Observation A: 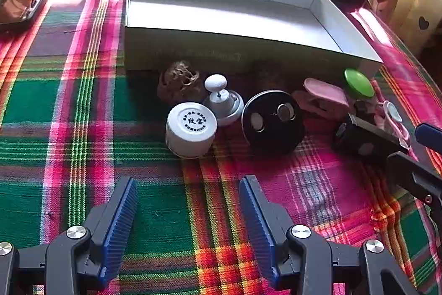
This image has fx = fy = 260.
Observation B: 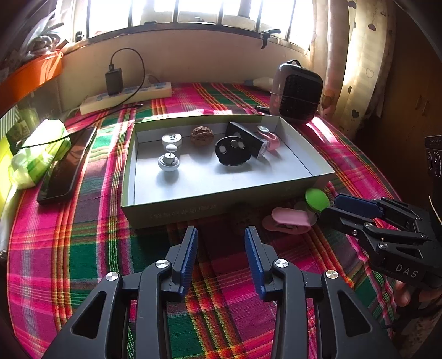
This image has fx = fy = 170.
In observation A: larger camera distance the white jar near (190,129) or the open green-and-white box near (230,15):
the open green-and-white box
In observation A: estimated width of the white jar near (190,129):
1.0 inches
